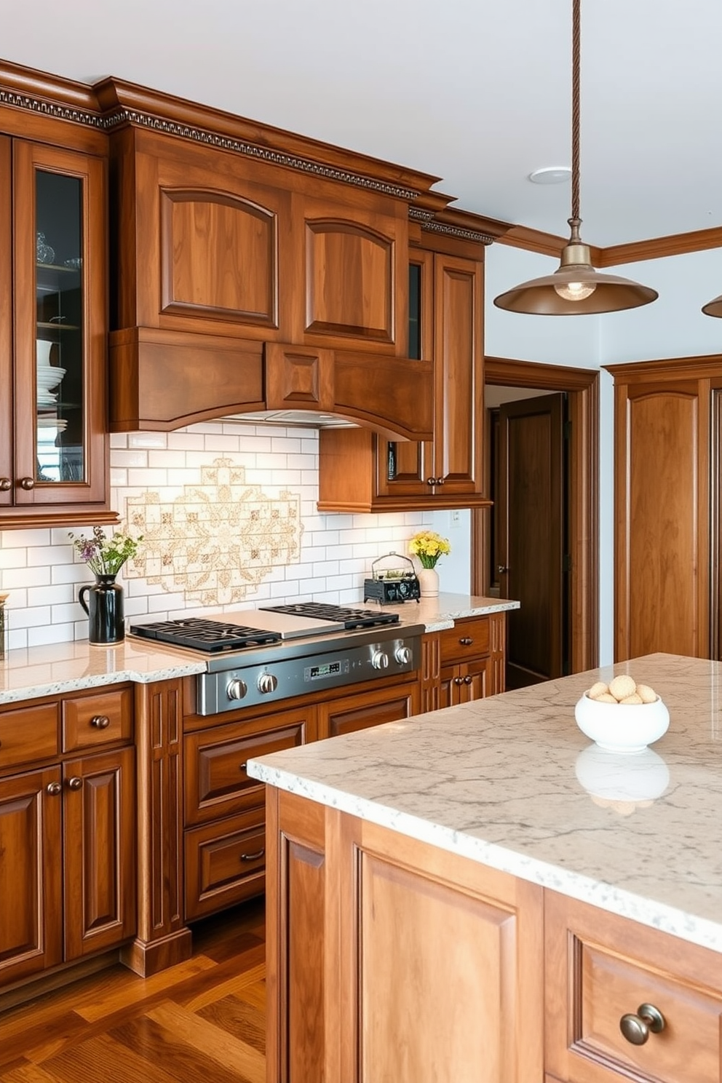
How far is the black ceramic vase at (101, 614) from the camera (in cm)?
333.4
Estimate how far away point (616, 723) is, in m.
1.949
